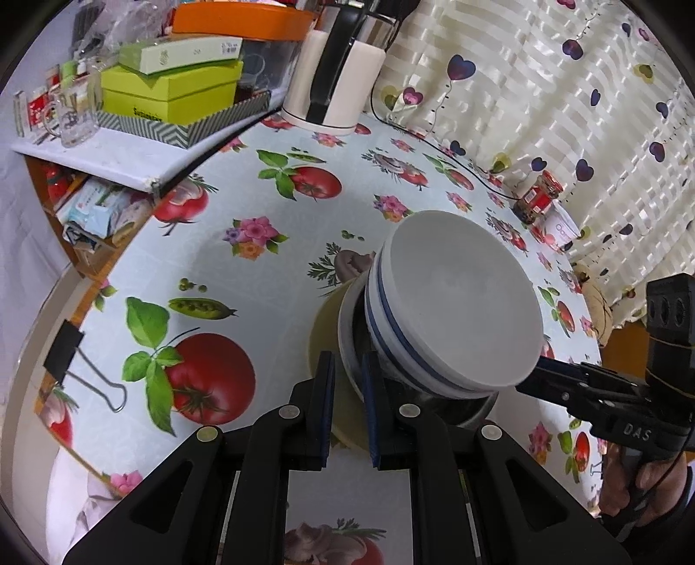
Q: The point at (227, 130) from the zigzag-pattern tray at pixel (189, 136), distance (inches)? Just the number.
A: 3.6
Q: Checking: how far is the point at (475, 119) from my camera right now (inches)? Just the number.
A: 18.3
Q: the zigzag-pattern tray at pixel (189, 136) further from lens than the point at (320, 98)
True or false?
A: False.
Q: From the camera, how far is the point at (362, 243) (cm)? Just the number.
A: 27.8
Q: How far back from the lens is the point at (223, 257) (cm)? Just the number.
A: 21.6
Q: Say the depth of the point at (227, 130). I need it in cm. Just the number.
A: 33.5
